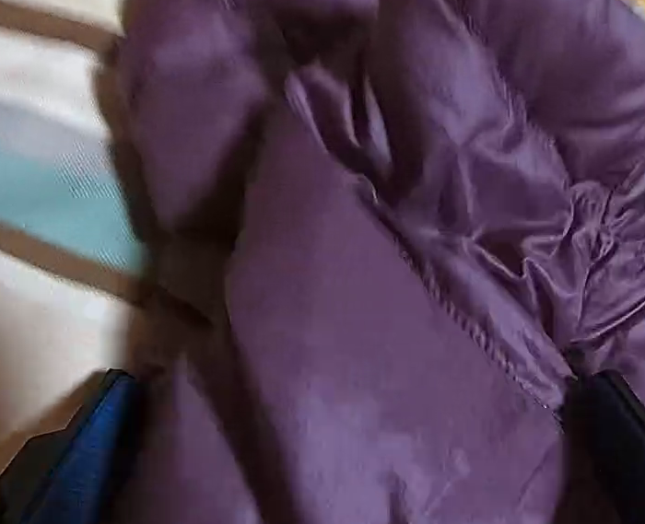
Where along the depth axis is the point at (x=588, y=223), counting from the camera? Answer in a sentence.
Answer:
Its depth is about 136 millimeters.
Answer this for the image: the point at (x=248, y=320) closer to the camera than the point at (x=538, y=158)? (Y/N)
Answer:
Y
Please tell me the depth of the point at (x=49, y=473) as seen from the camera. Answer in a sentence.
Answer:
I'd say 78 millimeters.
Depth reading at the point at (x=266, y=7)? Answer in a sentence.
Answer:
The point at (x=266, y=7) sits about 171 millimeters away.
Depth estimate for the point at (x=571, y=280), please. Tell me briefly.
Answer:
128 millimeters or so.
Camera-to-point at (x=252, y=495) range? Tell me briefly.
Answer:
Approximately 90 millimeters.
